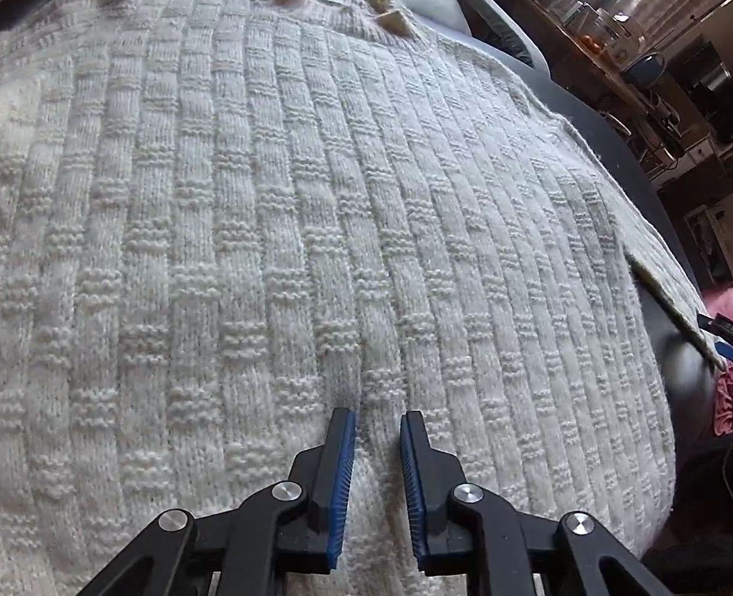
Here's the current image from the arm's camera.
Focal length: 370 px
### Which is the closer of the two, point (114, 96) or point (372, 51)?
point (114, 96)

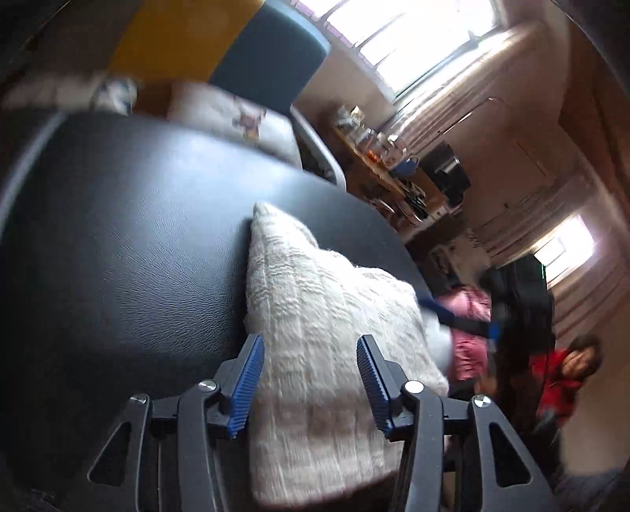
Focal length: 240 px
### Which is the closer of the two, point (157, 339) or point (411, 230)?
point (157, 339)

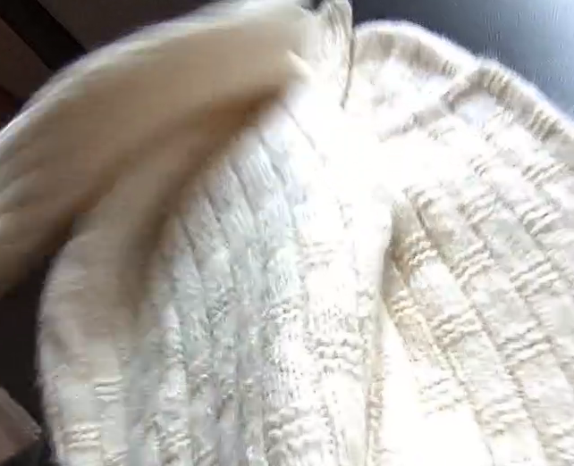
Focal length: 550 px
### Which is the closer of the two, point (56, 8) or point (404, 95)?
point (404, 95)

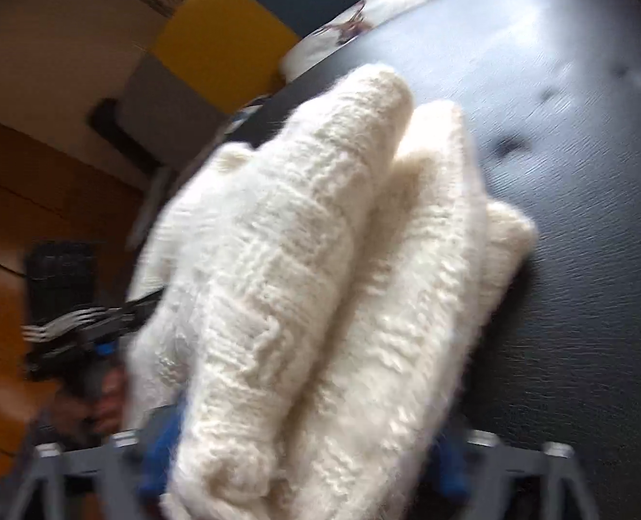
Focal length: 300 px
### Which is the closer of the two, point (517, 233) or point (487, 100)?
point (517, 233)

